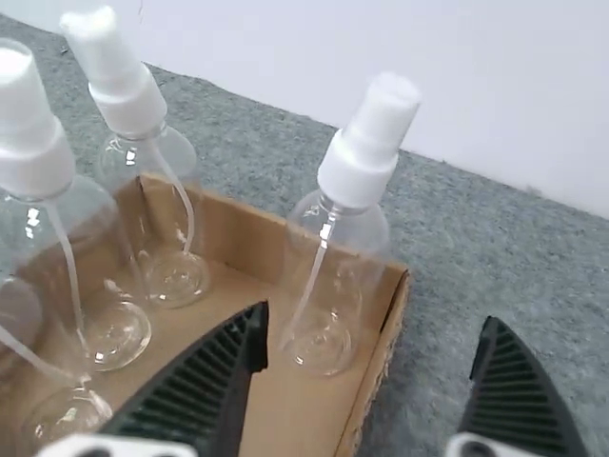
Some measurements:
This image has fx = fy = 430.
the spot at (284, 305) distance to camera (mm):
245
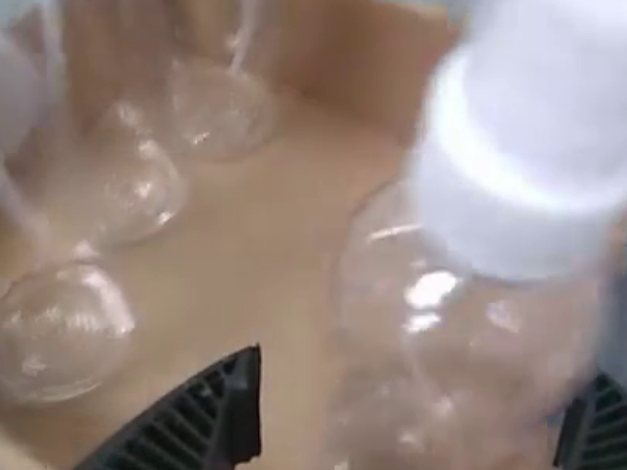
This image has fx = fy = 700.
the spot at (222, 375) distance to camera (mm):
117
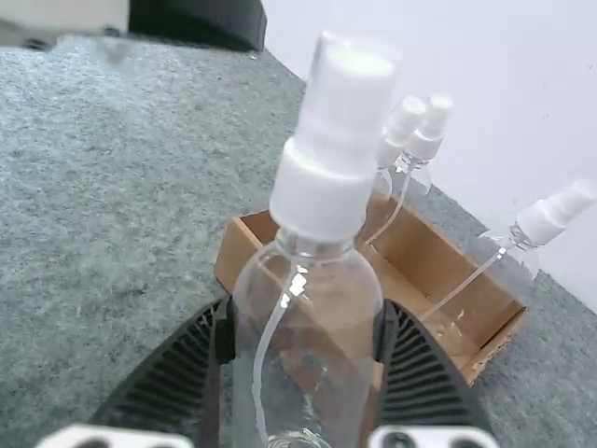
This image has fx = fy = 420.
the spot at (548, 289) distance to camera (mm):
414
